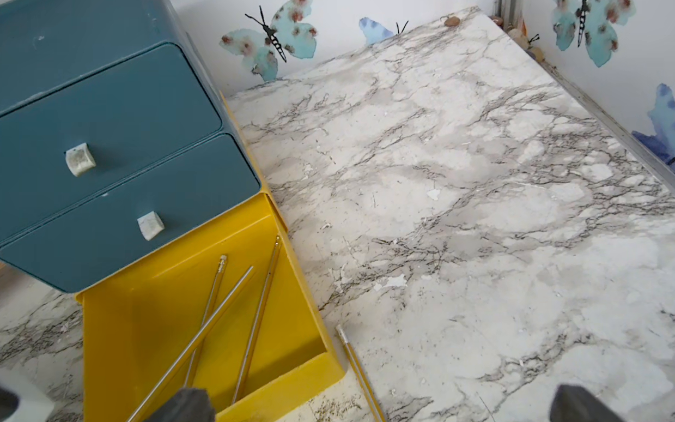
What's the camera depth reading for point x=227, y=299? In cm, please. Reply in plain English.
Depth: 38.6 cm.
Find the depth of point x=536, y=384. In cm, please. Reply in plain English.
Estimated at 28.1 cm.
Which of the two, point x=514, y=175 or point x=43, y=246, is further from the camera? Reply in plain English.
Point x=514, y=175 sits farther back.
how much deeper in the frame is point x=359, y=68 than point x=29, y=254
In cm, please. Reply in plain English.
Looks like 26.7 cm.
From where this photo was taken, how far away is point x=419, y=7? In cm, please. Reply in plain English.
Its depth is about 58.0 cm.
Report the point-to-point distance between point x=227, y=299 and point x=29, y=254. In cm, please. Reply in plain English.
About 15.8 cm.
